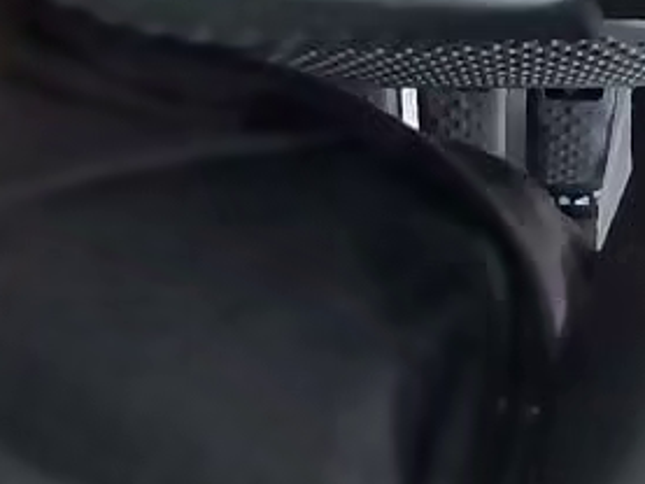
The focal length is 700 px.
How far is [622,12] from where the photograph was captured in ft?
0.202

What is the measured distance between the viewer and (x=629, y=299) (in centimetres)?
6.6

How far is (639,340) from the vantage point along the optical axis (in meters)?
0.064

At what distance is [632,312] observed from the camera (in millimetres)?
65
